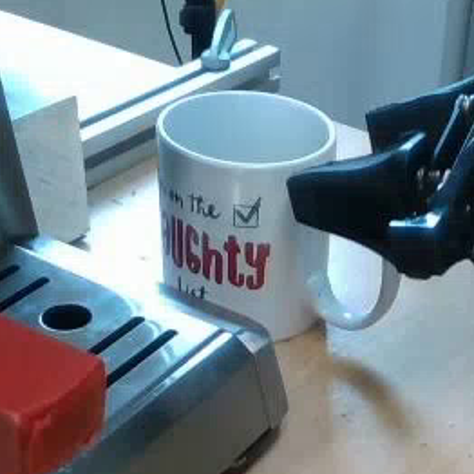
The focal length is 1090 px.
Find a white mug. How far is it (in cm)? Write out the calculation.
Location: (237, 252)
Edge pixels: (273, 95), (284, 339)
Apparent size = sqrt((284 - 273)**2 + (339 - 95)**2) = 244 px
Real size ~ 11.8 cm
Distance = focal length * real size / apparent size = 1090 * 11.8 / 244 = 52.7 cm
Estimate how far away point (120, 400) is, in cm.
39.2
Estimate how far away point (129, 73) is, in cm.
77.5
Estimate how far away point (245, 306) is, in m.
0.514
